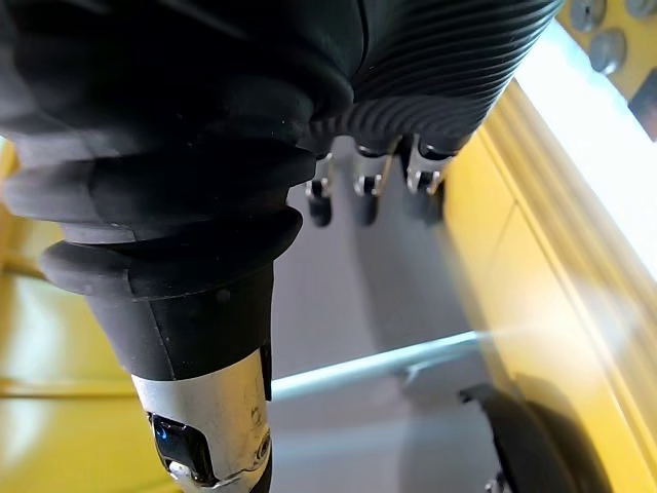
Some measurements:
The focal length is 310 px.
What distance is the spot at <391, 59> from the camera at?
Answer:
I'd estimate 7.9 cm.
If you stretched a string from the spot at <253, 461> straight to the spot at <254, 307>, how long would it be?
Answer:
Roughly 5.5 cm.
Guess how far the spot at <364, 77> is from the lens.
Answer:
8.1 cm from the camera.
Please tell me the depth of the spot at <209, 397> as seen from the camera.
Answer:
The spot at <209, 397> sits about 8.5 cm away.
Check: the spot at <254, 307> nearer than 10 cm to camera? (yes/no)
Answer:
Yes
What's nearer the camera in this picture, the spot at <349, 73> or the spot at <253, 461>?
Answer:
Looks like the spot at <349, 73>.
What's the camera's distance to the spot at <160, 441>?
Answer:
The spot at <160, 441> sits about 8.8 cm away.
